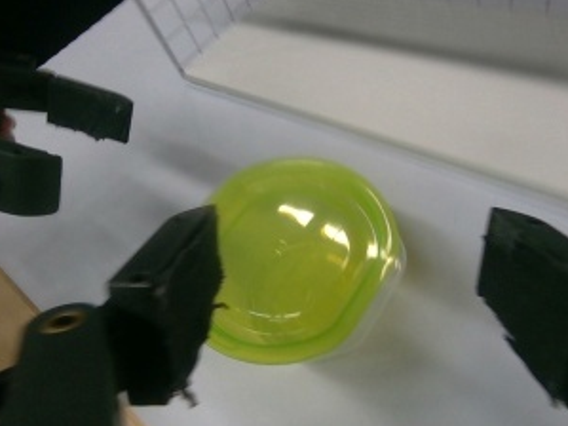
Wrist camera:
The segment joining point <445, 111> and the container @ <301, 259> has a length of 148mm.
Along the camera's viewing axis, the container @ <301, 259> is 209mm out.
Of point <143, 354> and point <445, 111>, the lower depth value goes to point <143, 354>.
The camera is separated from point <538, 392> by 180mm.
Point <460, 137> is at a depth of 255mm.
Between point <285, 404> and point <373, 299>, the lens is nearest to point <373, 299>.
